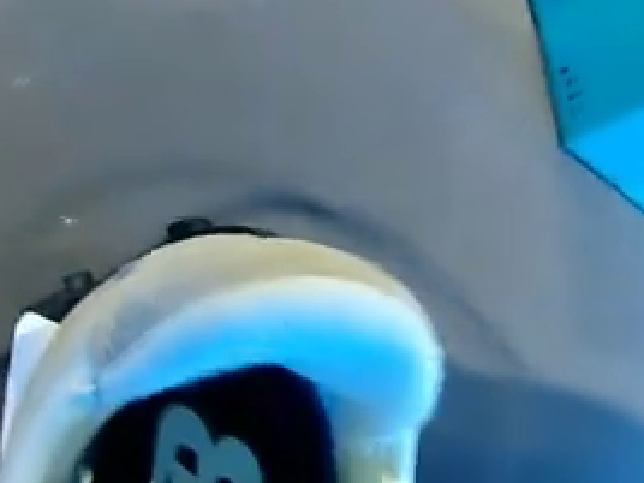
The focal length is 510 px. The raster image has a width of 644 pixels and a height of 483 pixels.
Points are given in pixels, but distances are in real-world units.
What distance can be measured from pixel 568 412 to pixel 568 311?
0.062 metres

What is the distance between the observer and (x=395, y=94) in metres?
0.259

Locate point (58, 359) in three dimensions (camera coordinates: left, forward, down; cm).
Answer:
(3.8, 6.5, 1.6)

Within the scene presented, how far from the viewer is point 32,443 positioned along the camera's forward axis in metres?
0.062

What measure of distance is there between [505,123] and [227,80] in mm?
187

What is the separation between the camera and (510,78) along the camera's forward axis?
1.091ft

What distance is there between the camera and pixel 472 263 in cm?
25.1

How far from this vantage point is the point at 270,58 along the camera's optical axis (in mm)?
224

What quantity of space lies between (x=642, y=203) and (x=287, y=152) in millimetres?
344

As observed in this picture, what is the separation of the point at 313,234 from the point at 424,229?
2.44 inches

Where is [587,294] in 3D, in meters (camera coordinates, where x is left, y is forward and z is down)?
(-0.179, 0.306, 0.030)

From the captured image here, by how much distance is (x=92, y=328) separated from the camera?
0.065 meters

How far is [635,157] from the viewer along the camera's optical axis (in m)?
0.330

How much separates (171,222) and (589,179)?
318 millimetres

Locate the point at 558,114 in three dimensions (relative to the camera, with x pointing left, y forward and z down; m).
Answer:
(-0.178, 0.347, -0.101)

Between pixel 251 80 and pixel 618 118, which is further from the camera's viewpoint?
pixel 618 118

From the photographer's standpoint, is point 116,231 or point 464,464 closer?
point 116,231

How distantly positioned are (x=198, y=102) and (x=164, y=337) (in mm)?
158

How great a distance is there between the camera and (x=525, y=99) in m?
0.333

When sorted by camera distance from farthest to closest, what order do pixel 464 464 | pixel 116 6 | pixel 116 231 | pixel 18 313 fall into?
pixel 464 464
pixel 116 6
pixel 116 231
pixel 18 313

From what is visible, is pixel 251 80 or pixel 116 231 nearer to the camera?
pixel 116 231

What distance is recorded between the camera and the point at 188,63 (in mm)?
201

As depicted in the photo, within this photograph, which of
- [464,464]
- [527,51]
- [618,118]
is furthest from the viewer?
[527,51]
